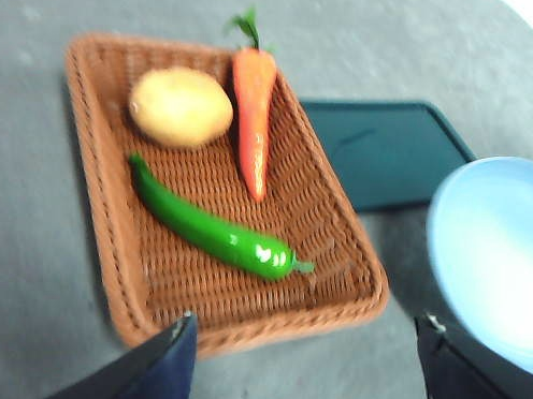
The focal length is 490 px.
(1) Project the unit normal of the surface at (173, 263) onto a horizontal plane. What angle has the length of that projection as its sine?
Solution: 2 deg
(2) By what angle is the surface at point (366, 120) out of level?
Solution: 0 deg
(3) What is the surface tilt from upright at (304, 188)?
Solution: 25 deg
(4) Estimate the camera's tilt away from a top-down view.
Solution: 44 deg
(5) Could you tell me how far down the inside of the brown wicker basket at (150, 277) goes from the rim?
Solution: 0.05 meters
